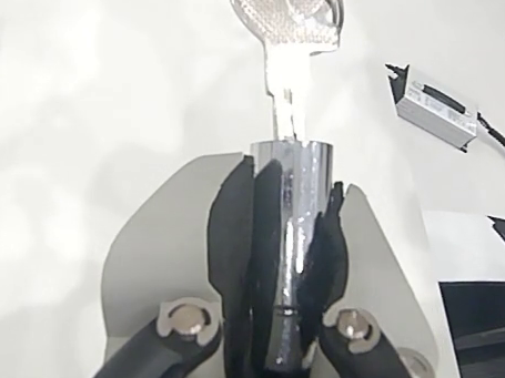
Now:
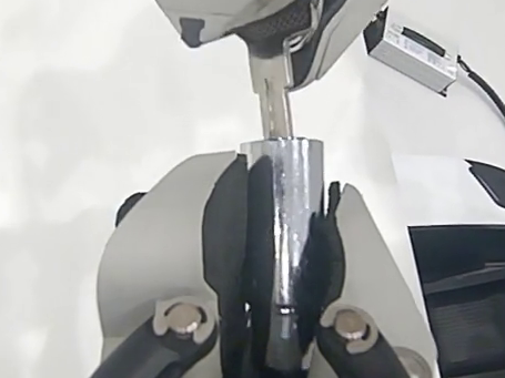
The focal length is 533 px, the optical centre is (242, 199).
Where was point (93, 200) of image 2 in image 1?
hidden
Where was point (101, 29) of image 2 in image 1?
[153, 92]
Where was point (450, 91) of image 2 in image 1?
[470, 147]
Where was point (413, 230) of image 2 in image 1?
[442, 285]
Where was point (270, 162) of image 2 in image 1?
moved
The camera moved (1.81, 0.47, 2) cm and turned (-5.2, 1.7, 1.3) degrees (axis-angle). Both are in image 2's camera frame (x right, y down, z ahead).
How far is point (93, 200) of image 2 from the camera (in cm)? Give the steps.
In image 1: hidden, so can't triangulate
Depth ~ 32.9 cm
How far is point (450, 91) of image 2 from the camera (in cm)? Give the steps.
In image 1: (470, 147)
Lens distortion: small
With the camera's turn undone = (470, 147) rotated by (5.2, -1.7, -1.3) degrees = (453, 94)
Disparity in x = 453 - 450 = 3 px, too small to triangulate
Depth ~ 152.2 cm
